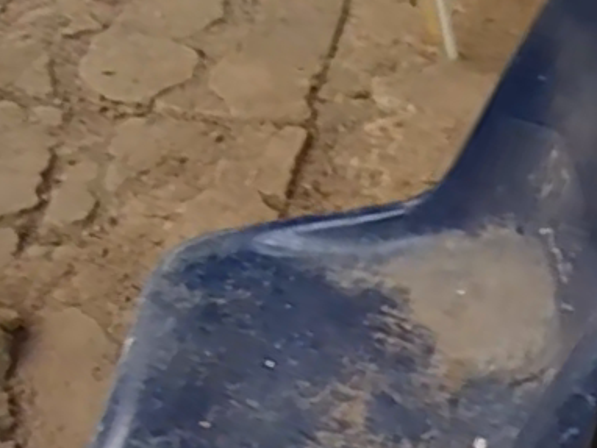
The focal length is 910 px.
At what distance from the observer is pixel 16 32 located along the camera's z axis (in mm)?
1742

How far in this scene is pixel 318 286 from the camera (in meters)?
0.949

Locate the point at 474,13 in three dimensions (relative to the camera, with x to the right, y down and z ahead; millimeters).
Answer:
(301, -366, 1646)

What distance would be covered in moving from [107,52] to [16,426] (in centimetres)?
87.2

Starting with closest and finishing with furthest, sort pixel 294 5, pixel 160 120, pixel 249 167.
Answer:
1. pixel 249 167
2. pixel 160 120
3. pixel 294 5

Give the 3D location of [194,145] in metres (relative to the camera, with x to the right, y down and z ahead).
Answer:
(-0.153, -0.115, 1.333)

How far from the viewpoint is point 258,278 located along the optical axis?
96.4cm

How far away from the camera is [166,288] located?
3.168 ft

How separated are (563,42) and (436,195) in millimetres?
216

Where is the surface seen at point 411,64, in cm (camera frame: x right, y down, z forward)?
(17.8, -25.5, 150.4)

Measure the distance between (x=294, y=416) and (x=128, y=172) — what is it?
1.893 ft

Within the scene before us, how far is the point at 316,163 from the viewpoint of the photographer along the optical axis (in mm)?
1276

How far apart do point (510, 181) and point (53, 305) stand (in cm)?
52.7

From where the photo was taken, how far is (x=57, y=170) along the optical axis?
1286 millimetres

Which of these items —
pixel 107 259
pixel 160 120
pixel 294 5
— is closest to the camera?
pixel 107 259

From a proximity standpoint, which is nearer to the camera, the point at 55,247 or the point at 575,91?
the point at 575,91

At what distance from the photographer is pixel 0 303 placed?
1028 millimetres

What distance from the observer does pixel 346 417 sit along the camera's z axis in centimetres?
80.8

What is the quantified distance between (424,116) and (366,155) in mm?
121

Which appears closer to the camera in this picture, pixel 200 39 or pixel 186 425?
pixel 186 425

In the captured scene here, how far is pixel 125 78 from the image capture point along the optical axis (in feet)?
4.989

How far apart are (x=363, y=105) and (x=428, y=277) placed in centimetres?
54.9
